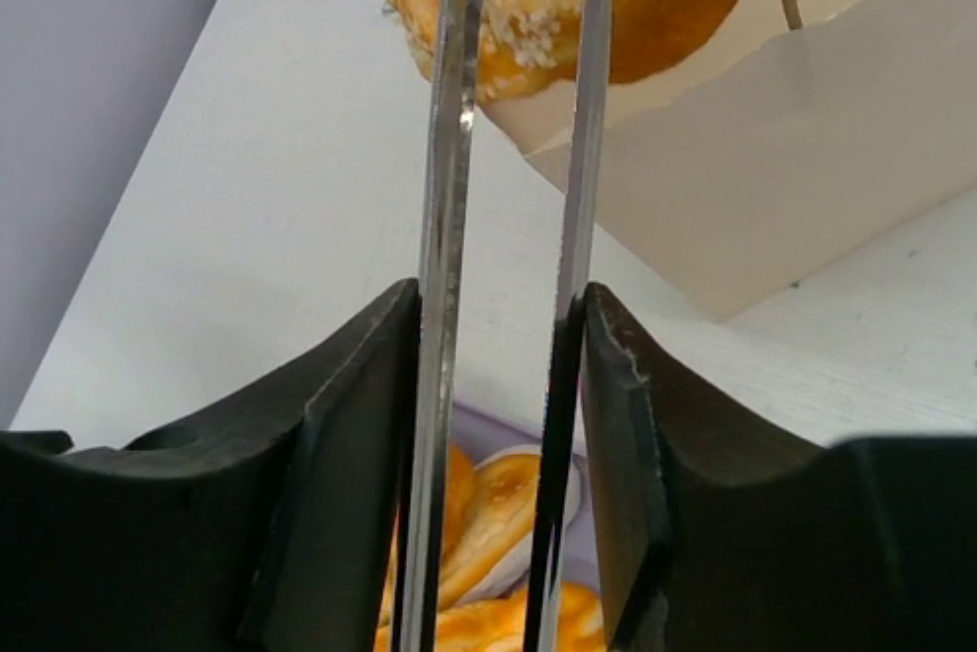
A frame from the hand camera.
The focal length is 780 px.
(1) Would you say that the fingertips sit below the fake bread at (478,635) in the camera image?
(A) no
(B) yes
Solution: A
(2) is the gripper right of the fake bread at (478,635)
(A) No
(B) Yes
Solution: B
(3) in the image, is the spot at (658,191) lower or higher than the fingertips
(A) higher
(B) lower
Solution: A
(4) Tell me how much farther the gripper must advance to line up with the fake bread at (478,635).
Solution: 1.2 centimeters
